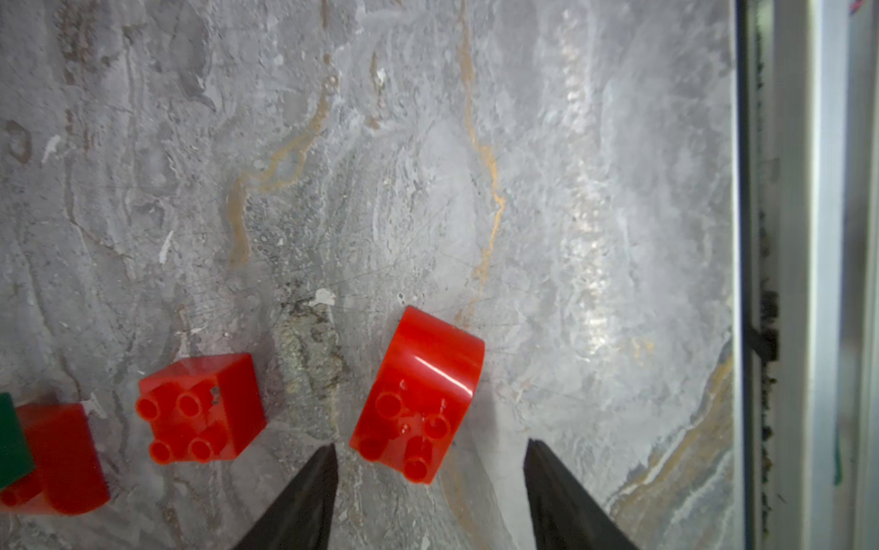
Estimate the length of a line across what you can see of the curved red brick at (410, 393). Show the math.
Physical size ≈ 2.8 cm
Opposite edges: (375, 378), (463, 417)
Apparent size = sqrt((463 - 375)^2 + (417 - 378)^2) = 96 px
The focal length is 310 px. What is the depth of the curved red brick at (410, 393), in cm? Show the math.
Distance from the camera = focal length * physical size / apparent size = 310 * 2.8 / 96 = 9.0 cm
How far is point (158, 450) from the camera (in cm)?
11.0
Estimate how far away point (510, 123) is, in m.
0.101
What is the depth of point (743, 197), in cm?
9.9
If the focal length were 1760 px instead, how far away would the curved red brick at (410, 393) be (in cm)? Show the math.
Distance from the camera = focal length * physical size / apparent size = 1760 * 2.8 / 96 = 51.3 cm
